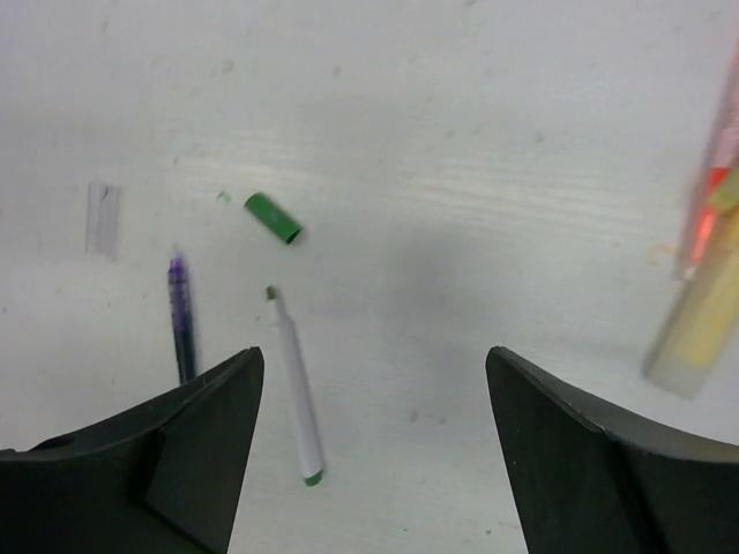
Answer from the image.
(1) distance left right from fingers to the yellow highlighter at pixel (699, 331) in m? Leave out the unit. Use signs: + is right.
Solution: +0.159
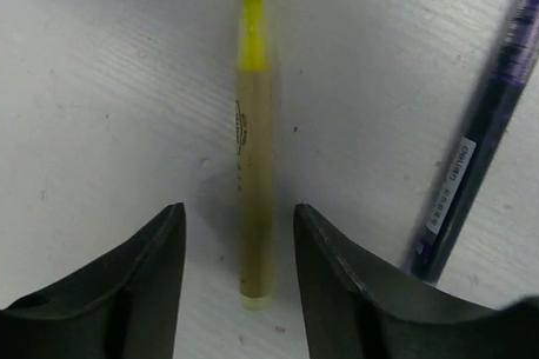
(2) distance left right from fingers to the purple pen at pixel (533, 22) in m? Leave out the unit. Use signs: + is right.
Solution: +0.076
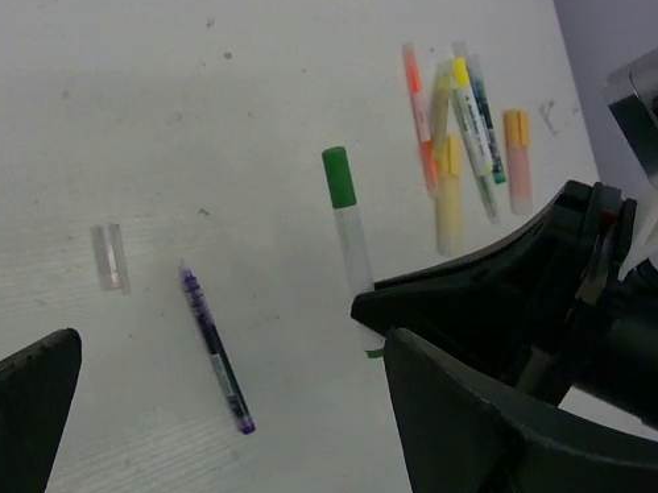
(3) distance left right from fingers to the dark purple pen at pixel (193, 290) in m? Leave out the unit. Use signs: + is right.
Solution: -0.039
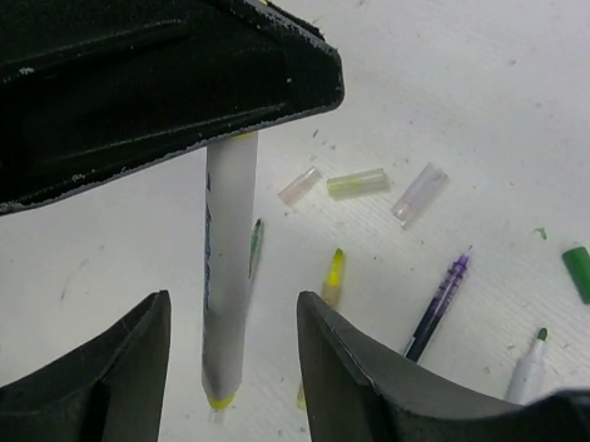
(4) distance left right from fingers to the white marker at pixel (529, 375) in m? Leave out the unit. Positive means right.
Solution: +0.159
